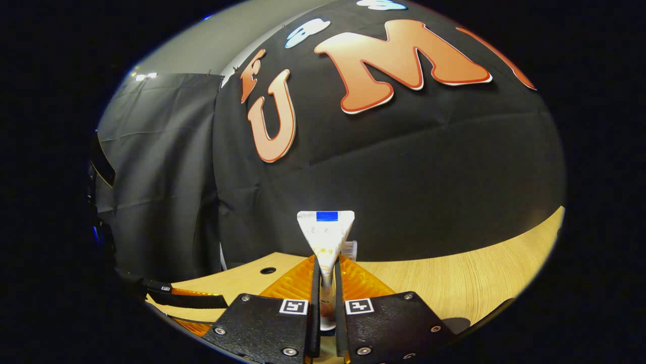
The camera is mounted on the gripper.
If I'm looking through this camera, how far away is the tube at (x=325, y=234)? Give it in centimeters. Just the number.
14.3
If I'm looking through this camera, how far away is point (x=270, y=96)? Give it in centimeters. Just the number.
44.6
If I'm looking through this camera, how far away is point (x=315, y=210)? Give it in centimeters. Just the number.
41.3
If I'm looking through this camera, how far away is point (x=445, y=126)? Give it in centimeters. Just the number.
19.5
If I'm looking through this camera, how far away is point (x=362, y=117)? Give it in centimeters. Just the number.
28.3
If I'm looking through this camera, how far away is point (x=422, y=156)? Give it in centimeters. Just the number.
23.7
